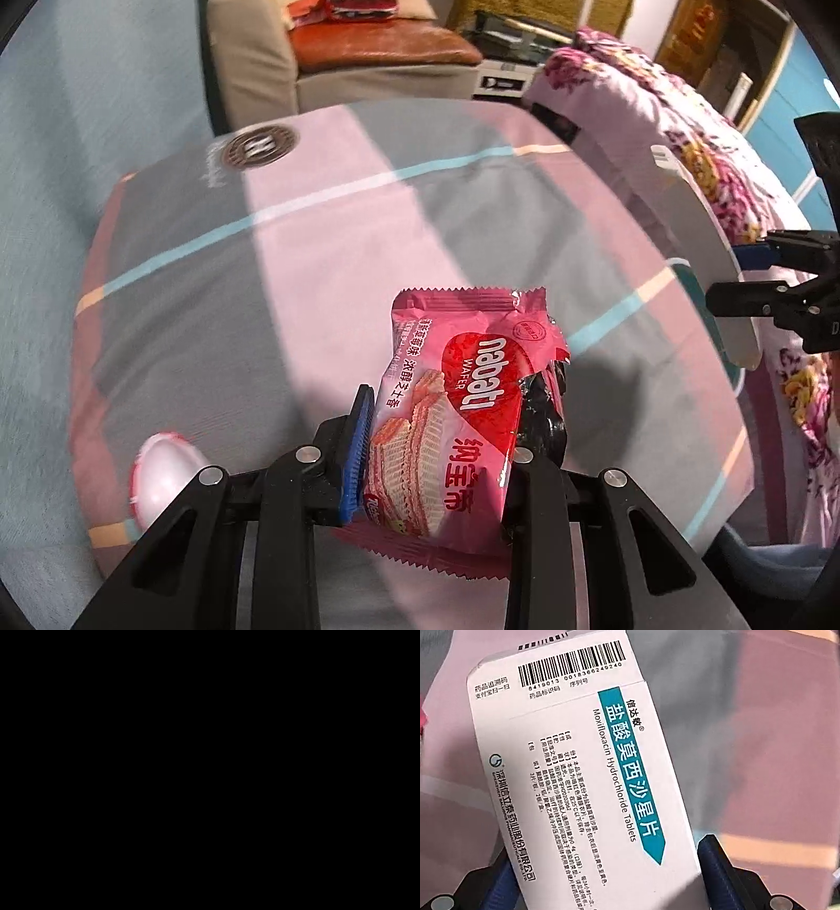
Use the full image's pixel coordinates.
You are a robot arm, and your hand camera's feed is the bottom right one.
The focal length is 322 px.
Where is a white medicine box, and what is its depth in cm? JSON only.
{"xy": [589, 811], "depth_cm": 10.0}
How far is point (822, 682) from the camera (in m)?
0.232
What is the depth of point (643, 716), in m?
0.102
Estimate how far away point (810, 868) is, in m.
0.188
